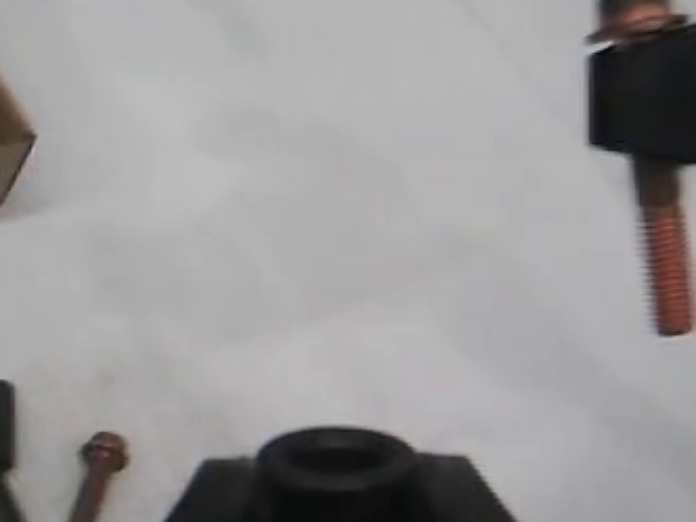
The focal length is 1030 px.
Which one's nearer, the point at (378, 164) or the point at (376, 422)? The point at (376, 422)
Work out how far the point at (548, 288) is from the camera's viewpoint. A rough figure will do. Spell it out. Seventy centimetres
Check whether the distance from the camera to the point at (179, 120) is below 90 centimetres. Yep
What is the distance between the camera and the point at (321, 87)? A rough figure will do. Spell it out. Seventy-two centimetres
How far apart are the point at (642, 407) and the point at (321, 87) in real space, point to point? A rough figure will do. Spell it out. Thirty centimetres
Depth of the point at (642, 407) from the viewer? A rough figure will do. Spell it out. Sixty-seven centimetres
